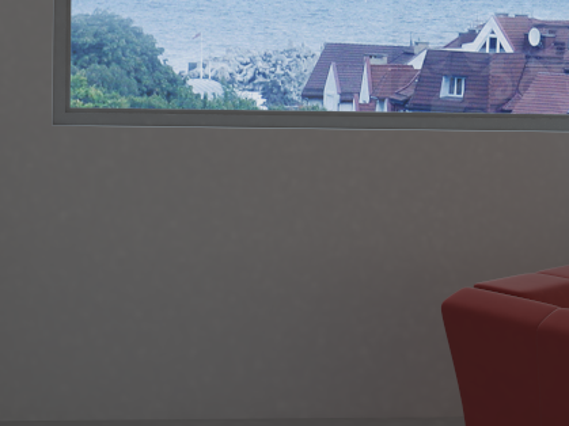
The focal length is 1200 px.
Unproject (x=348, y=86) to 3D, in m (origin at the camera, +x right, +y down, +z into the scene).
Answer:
(0.27, -0.53, 5.06)

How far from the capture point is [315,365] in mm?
5037

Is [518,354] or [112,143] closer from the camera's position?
[518,354]

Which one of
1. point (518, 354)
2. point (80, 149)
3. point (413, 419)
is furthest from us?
point (413, 419)

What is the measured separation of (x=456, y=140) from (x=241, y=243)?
0.99 m

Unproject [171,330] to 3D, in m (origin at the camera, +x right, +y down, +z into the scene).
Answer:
(-0.46, 0.48, 4.92)

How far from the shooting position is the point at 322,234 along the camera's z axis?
4981 millimetres

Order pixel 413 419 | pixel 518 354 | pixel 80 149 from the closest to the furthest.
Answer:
pixel 518 354 < pixel 80 149 < pixel 413 419

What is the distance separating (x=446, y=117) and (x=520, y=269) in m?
0.71

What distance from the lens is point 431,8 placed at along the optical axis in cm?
508

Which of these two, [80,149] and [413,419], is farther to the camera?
[413,419]

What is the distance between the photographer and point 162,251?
488cm

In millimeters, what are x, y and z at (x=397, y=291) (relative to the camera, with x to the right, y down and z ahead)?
(463, 321, 5059)

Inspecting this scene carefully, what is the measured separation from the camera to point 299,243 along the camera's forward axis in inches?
196

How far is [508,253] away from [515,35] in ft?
3.01

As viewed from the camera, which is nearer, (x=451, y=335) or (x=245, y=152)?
(x=451, y=335)

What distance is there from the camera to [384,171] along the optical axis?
16.4 feet

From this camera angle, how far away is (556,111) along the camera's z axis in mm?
5220

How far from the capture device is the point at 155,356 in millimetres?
4925

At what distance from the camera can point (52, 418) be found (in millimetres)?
4883

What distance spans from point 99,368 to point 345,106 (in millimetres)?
1487

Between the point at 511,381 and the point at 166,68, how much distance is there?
1.98m

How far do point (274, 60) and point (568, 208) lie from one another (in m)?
1.37
